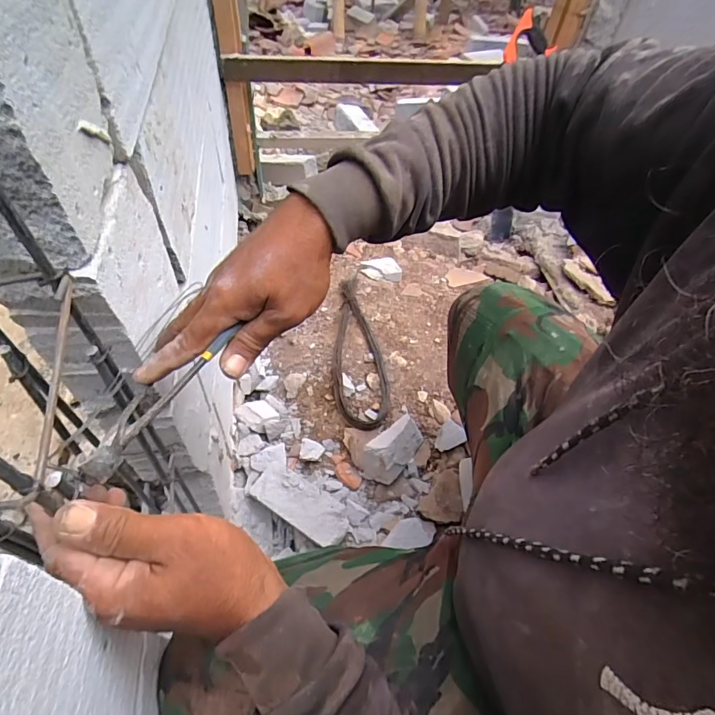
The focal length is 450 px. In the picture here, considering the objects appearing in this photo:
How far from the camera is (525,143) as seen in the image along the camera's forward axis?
35.9cm

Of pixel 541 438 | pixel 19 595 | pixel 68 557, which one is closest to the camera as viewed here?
pixel 19 595

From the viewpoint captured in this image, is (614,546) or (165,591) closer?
(614,546)

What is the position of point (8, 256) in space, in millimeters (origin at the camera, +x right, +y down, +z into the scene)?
(-220, -64, 284)

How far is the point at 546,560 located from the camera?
26.2 centimetres

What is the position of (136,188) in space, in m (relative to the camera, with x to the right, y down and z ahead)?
(-0.201, -0.154, 0.407)

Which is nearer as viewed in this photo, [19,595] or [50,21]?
[19,595]

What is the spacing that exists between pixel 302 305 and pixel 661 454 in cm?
23.7

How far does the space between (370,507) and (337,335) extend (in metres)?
0.417

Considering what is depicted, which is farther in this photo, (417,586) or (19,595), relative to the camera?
(417,586)

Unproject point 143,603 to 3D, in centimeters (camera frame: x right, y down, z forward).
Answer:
(-12.0, 13.8, 25.2)

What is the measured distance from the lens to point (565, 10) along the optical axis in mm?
1174

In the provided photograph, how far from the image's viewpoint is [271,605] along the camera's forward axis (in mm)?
274

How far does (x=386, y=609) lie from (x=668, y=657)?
0.794ft

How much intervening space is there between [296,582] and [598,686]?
23.9 cm

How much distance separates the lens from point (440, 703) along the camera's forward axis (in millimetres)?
327

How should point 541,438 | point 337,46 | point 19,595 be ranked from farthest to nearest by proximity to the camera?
point 337,46, point 541,438, point 19,595

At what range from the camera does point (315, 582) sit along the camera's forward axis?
379mm

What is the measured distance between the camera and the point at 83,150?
11.94 inches

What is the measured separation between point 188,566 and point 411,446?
2.059 ft

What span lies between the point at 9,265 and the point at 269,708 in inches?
12.42

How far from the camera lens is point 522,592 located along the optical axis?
0.282 metres

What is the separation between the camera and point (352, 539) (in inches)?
30.22
